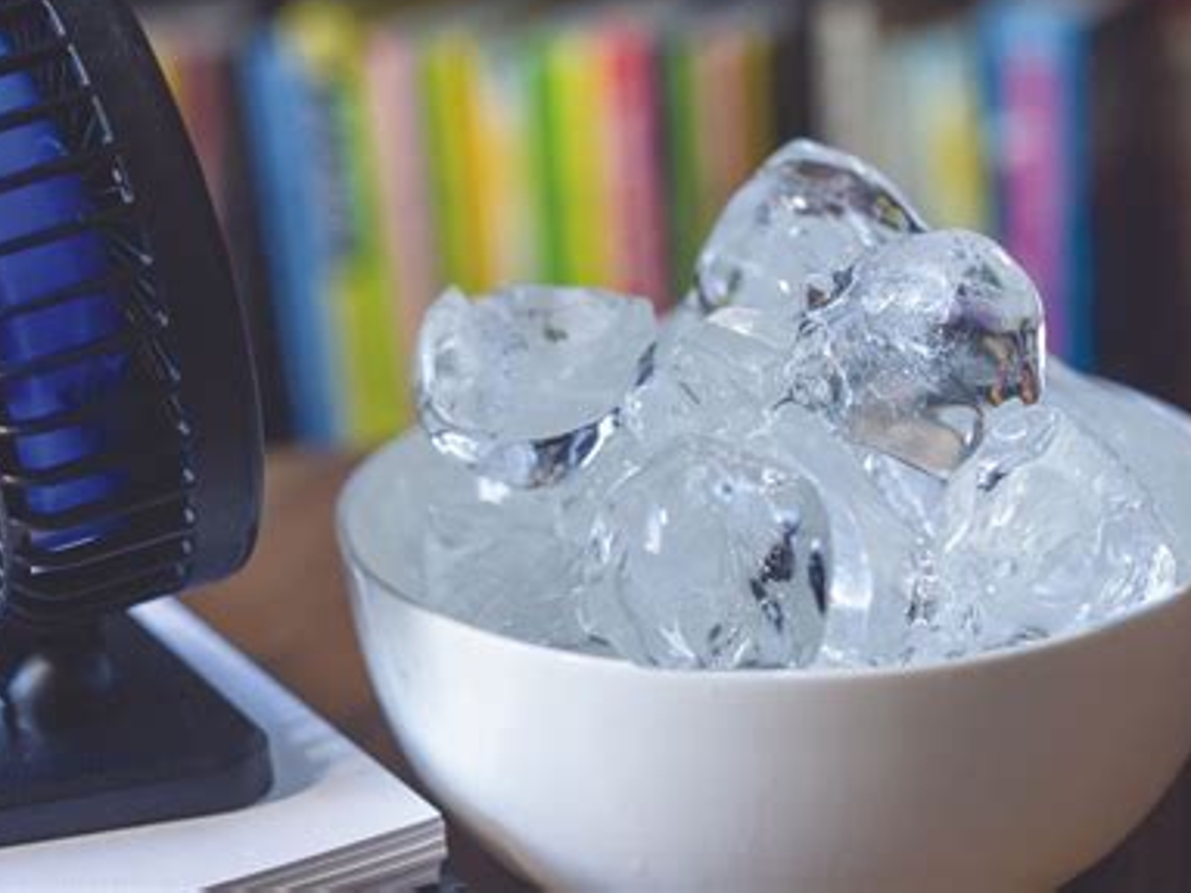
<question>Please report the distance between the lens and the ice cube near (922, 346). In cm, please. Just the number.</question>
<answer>69.8</answer>
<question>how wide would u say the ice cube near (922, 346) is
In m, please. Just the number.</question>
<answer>0.053</answer>
